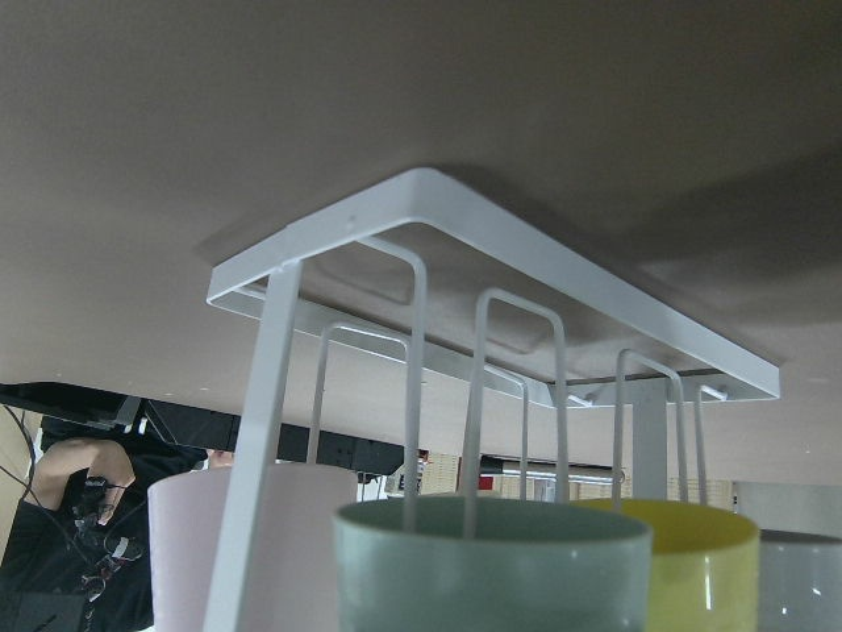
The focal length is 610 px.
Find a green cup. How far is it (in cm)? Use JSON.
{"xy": [545, 566], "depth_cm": 11.6}
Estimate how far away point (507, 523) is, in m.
0.18
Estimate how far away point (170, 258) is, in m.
0.24
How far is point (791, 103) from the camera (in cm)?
11.4
